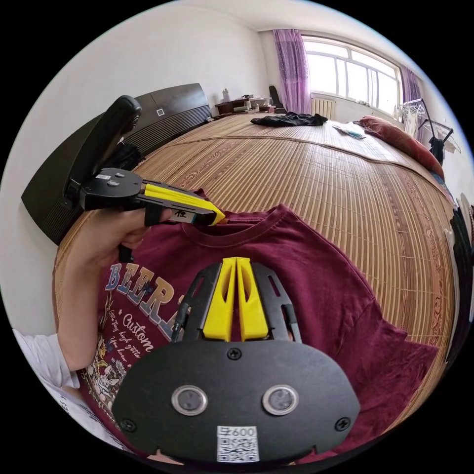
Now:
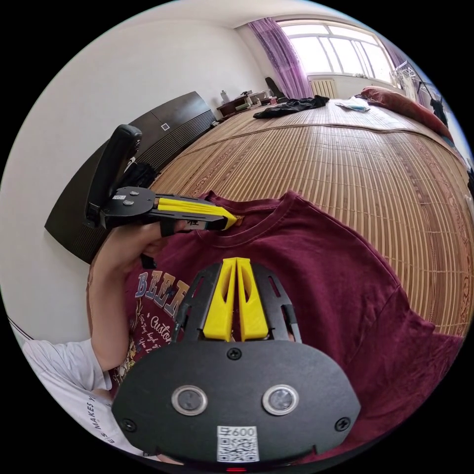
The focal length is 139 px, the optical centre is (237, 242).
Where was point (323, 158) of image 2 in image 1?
[316, 176]
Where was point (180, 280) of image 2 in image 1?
[160, 276]
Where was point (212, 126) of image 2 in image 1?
[206, 121]
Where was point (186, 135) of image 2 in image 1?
[179, 125]
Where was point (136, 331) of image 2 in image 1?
[105, 328]
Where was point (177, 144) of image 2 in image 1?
[168, 132]
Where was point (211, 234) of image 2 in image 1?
[196, 231]
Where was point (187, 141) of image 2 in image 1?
[179, 131]
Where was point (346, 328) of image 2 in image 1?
[328, 332]
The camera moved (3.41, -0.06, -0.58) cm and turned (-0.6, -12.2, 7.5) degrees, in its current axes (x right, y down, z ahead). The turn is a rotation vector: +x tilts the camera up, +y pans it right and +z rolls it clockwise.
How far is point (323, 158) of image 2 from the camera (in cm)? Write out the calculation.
In image 1: (316, 176)
Lens distortion: too large to triangulate
Depth ~ 28.3 cm
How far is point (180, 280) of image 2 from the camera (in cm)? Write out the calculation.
In image 1: (160, 276)
Lens distortion: too large to triangulate
Depth ~ 27.0 cm
